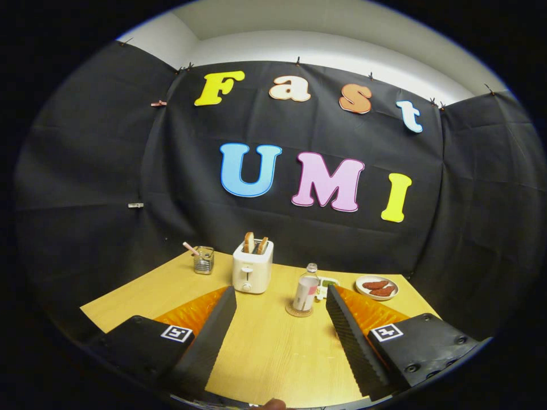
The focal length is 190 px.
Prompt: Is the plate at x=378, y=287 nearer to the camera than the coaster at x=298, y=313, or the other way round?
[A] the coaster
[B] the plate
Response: A

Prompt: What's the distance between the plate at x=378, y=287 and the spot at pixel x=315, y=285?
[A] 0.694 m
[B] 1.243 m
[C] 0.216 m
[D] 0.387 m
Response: D

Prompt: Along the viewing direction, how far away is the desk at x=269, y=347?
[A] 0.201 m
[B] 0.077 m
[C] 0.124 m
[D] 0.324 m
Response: D

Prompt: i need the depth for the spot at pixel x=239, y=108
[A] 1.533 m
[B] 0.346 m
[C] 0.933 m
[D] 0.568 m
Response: C

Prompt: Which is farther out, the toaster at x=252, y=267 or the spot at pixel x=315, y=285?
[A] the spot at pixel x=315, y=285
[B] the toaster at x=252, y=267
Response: B

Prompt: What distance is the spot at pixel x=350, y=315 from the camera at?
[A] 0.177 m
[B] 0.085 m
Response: B

